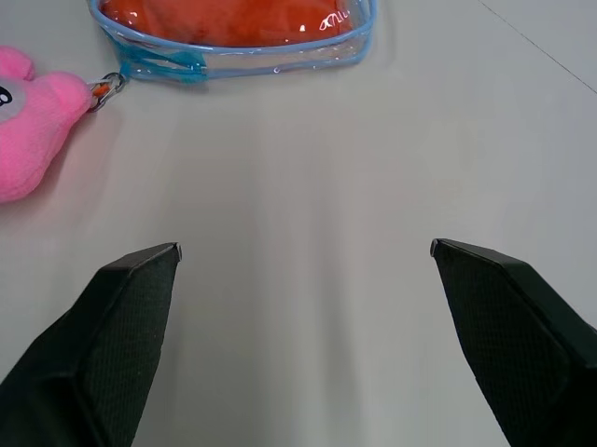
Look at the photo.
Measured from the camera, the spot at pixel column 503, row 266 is 2.9 in away.
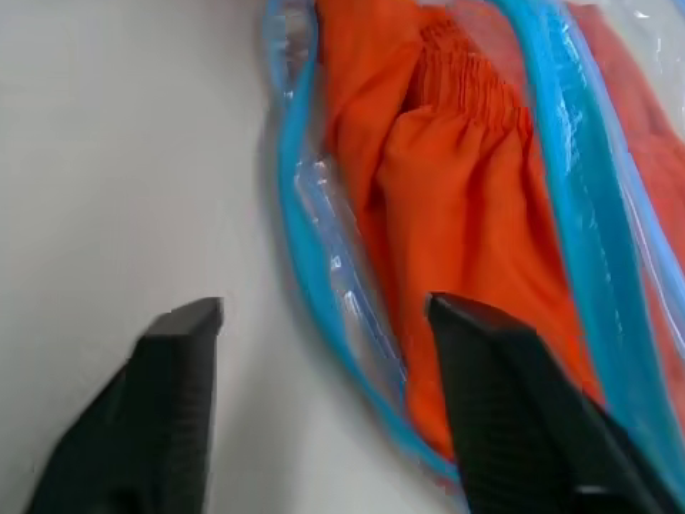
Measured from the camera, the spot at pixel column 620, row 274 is 4.6 in away.
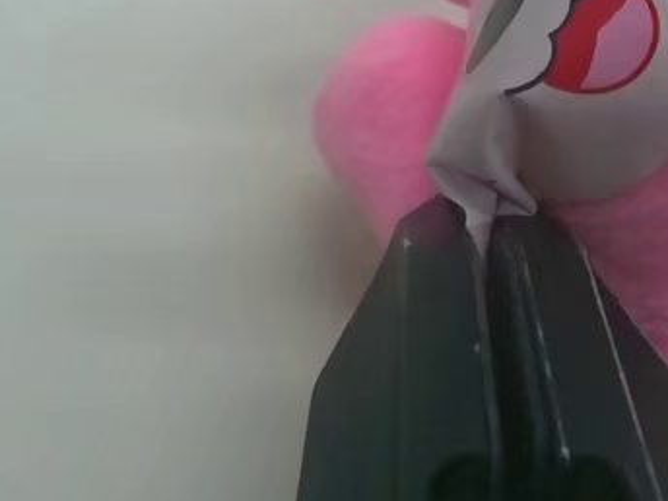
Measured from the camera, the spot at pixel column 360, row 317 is 2.8 in away.
